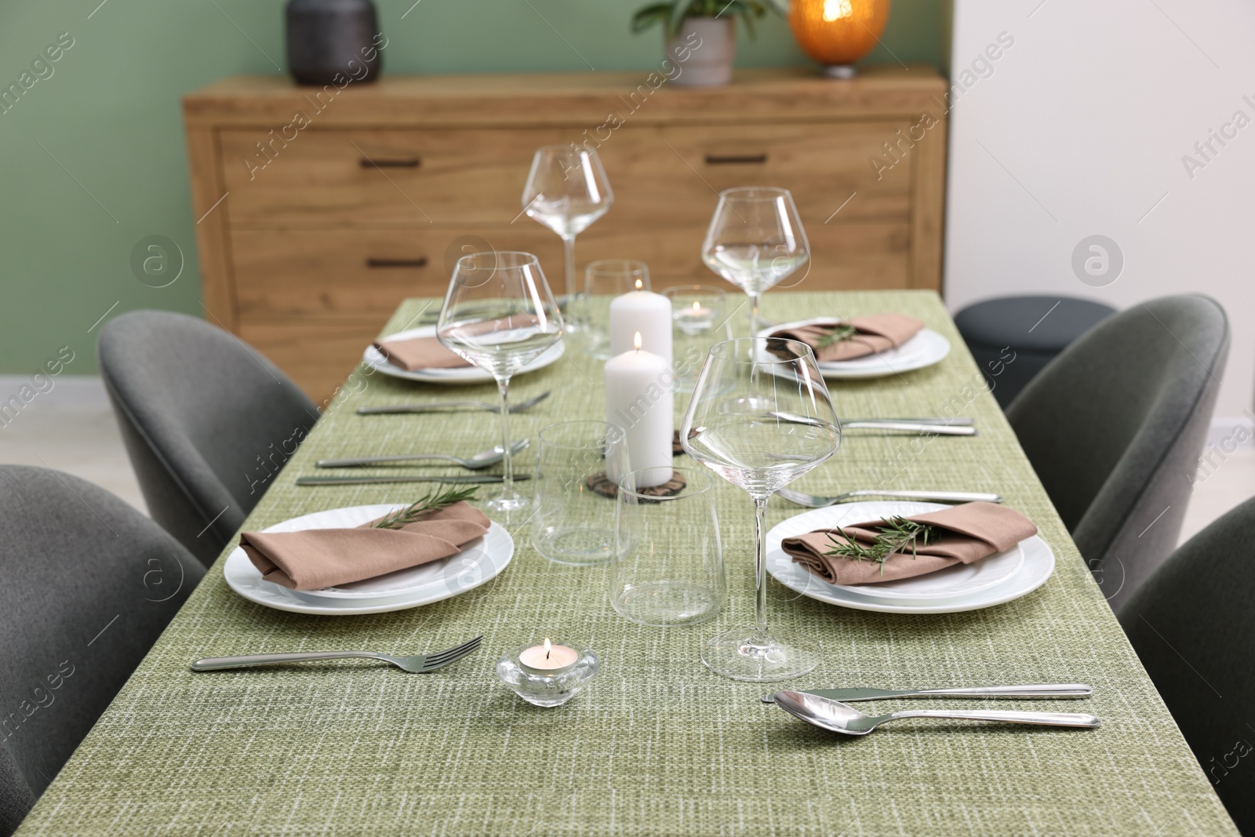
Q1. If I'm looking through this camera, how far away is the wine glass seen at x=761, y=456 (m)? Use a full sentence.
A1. The wine glass seen at x=761, y=456 has a depth from the camera of 1.25 m.

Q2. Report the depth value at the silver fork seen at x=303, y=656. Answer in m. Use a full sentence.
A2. The silver fork seen at x=303, y=656 is at a depth of 1.29 m.

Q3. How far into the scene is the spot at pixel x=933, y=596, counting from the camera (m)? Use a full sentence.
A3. The z-distance from the camera to the spot at pixel x=933, y=596 is 1.33 m.

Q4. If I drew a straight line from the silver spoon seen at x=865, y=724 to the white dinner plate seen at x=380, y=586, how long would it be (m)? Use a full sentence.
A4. The silver spoon seen at x=865, y=724 and the white dinner plate seen at x=380, y=586 are 0.39 m apart.

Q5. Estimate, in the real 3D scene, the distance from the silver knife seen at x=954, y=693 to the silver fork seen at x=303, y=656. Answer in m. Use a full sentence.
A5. distance from the silver knife seen at x=954, y=693 to the silver fork seen at x=303, y=656 is roughly 0.45 m

